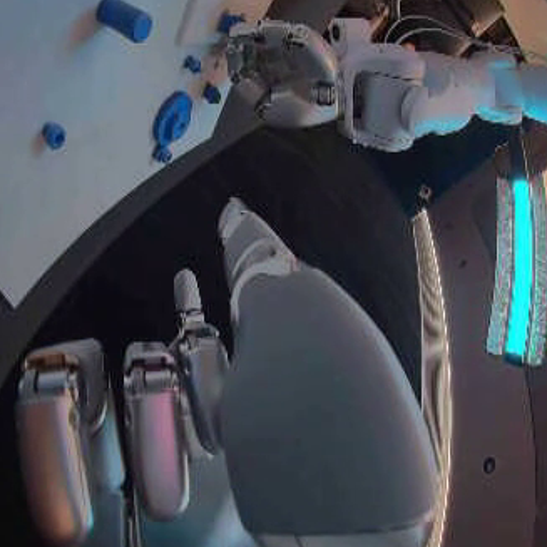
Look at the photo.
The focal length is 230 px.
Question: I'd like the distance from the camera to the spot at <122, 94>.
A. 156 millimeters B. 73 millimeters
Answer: A. 156 millimeters

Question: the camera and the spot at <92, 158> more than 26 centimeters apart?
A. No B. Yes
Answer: A. No

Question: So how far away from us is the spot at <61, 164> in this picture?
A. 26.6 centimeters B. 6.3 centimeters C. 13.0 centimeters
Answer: C. 13.0 centimeters

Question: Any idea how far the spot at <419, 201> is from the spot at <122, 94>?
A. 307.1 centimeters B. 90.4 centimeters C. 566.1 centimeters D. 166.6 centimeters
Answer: A. 307.1 centimeters

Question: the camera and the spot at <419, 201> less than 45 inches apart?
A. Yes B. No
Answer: B. No

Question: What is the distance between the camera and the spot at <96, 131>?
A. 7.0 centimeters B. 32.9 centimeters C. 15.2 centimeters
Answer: C. 15.2 centimeters

